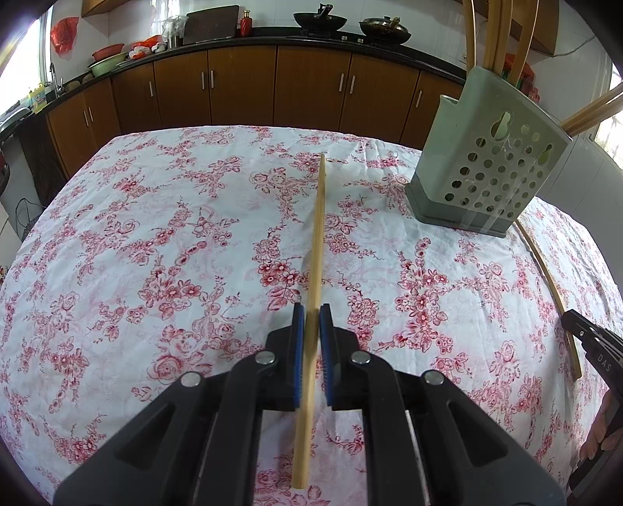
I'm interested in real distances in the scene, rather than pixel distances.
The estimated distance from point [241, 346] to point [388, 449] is ninety-three millimetres.
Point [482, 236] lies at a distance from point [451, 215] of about fifty millimetres.
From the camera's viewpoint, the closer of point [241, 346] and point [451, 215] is point [241, 346].
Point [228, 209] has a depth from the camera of one hundred seventy-six millimetres.
